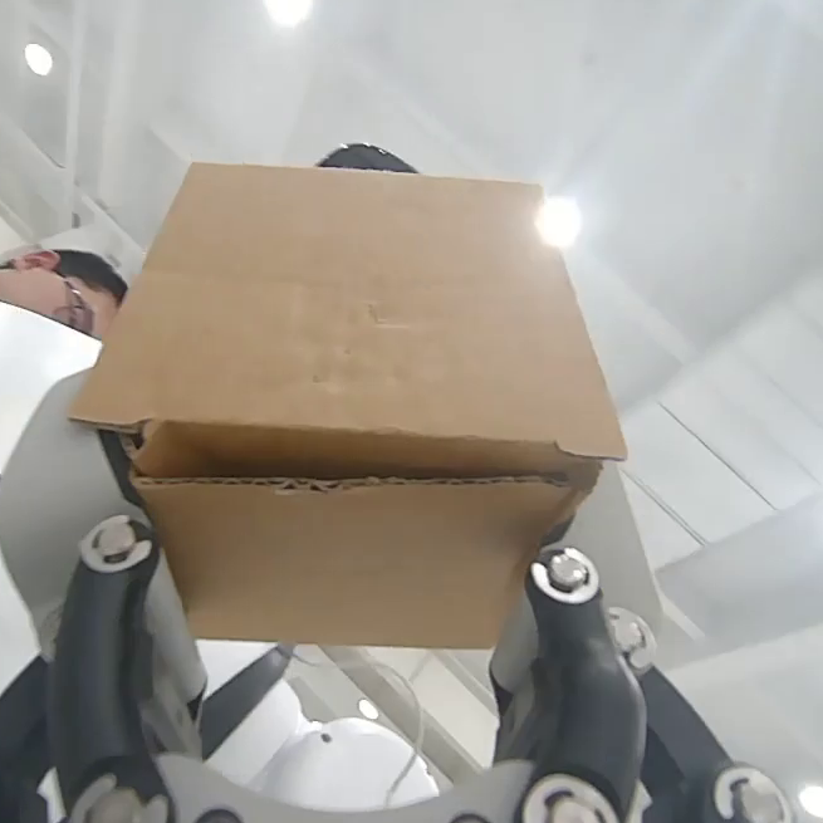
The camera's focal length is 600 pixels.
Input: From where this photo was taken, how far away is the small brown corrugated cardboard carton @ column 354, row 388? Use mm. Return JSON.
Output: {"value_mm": 95}
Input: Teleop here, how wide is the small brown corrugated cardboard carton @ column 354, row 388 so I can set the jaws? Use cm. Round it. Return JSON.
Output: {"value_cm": 8}
